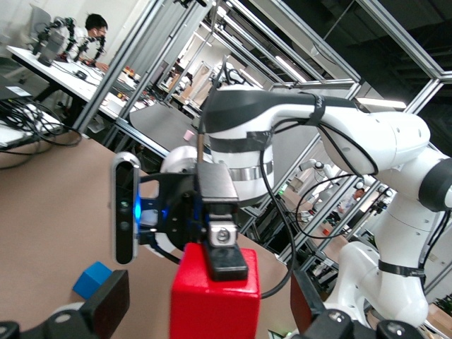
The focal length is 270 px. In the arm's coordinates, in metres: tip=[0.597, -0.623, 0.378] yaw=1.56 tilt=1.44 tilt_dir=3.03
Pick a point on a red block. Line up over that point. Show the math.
Red block: pixel (214, 299)
Where the gripper would land: (175, 320)
Gap right in the image ≈ 0.014 m
Gap up in the image ≈ 0.006 m
Image right, in the arm's axes = (cos(yaw), sin(yaw)) = (cos(1.56), sin(1.56)) = (0.011, 1.000)
Image up, in the arm's axes = (-sin(yaw), cos(yaw)) = (-1.000, 0.011)
Move = gap right * image right + gap up * image up = 0.014 * (0.011, 1.000) + 0.006 * (-1.000, 0.011) = (-0.006, 0.014) m
Target = tip + move = (0.597, -0.623) + (-0.006, 0.014) = (0.591, -0.609) m
Distance to move = sqrt((-0.006)^2 + 0.014^2) = 0.015 m
Already lined up (within 0.02 m)? 0.015 < 0.02, so yes
